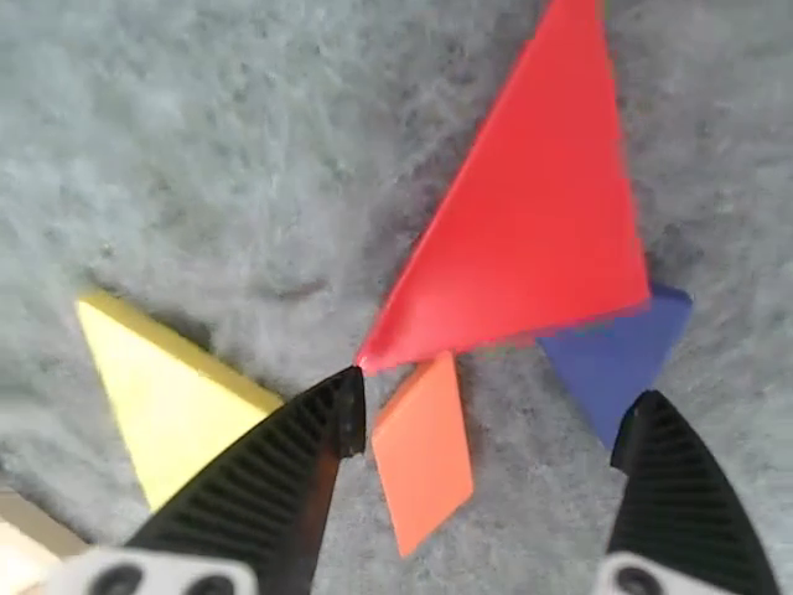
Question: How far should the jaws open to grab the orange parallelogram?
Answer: 26 mm

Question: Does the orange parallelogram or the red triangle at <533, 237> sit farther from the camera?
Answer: the orange parallelogram

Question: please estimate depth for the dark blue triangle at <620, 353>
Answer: 137 mm

